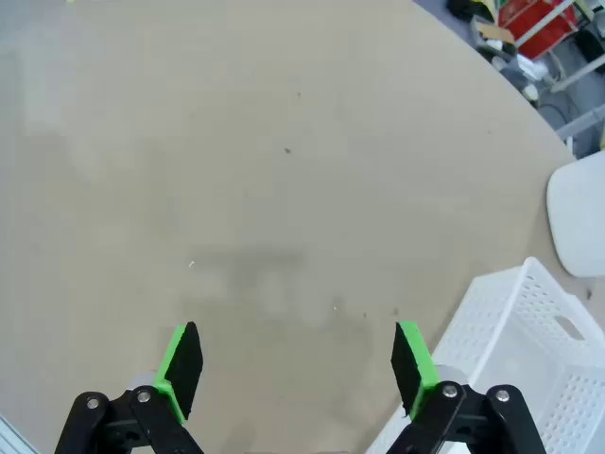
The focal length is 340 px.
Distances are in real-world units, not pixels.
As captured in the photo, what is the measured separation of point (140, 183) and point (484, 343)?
273 millimetres

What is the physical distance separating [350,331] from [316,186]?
0.114 m

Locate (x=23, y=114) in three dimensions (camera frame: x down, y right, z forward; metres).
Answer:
(-0.111, -0.255, 0.226)

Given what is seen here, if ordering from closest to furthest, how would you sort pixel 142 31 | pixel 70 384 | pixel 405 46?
pixel 70 384 < pixel 142 31 < pixel 405 46

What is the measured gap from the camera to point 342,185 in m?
0.269

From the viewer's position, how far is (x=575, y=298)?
8.43 inches

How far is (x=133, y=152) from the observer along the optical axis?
0.242 meters

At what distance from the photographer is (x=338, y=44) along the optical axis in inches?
11.32

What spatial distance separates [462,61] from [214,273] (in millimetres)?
333

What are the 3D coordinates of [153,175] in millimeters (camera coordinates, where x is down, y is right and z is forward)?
(-46, -113, 243)

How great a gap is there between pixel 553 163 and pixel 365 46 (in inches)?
10.09

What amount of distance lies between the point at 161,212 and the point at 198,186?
34 millimetres

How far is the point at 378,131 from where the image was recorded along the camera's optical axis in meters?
0.281

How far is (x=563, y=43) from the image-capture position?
1733mm

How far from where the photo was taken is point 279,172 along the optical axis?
0.261 metres

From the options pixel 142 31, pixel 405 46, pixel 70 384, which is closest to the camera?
pixel 70 384

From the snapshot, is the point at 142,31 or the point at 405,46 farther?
the point at 405,46

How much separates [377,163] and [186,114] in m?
0.161

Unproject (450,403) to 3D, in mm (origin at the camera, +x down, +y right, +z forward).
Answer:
(47, 42, 82)

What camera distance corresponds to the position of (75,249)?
22.4cm

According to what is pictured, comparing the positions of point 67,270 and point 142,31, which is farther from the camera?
point 142,31

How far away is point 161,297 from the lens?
0.233m

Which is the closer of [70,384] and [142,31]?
[70,384]
